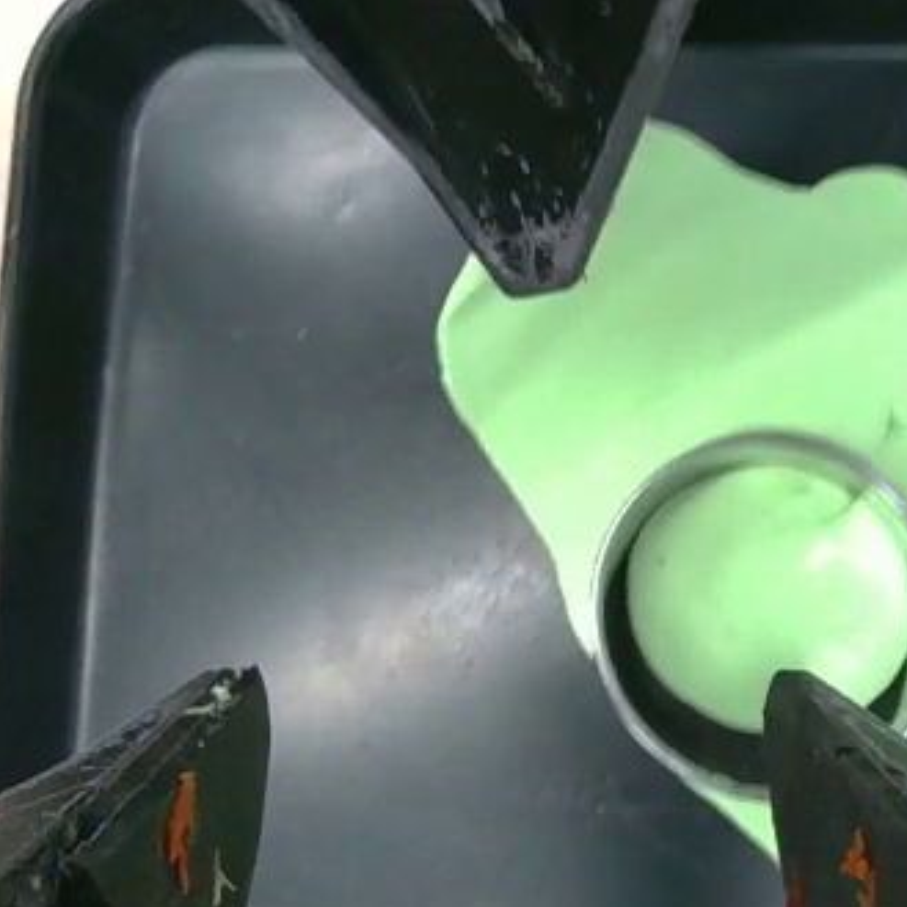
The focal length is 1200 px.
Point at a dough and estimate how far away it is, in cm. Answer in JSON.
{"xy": [875, 332], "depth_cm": 26.1}
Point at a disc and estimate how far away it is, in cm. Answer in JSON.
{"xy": [773, 605], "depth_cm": 26.0}
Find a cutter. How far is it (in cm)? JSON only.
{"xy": [618, 610], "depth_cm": 26.4}
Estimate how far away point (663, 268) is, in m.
0.270
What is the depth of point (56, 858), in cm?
8.8
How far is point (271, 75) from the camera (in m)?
0.292
